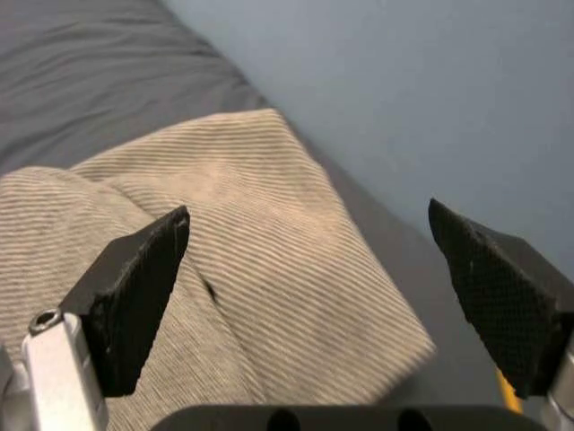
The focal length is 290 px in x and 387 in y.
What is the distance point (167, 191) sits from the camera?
1.164 feet

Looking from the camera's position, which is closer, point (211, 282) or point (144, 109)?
point (211, 282)

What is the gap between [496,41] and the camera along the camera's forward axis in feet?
1.26

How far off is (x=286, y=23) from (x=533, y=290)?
658 millimetres

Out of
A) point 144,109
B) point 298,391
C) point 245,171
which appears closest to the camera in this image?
point 298,391

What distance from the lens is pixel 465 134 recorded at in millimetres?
441

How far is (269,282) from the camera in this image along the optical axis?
0.27 metres

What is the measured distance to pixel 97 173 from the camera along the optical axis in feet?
1.25

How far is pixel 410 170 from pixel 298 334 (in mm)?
369

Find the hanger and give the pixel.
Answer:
(507, 393)

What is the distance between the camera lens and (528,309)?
0.08m

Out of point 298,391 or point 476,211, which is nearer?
point 298,391

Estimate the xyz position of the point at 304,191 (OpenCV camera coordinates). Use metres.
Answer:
(0.025, -0.023, 0.351)

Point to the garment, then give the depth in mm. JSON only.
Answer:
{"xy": [224, 270], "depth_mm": 273}

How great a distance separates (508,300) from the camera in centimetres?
8.3

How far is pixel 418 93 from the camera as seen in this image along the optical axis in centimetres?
47.5

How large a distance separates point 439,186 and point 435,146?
0.167 feet

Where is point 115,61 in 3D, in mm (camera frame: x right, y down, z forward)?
(-418, -289, 715)

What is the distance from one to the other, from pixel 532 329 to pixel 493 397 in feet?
1.16
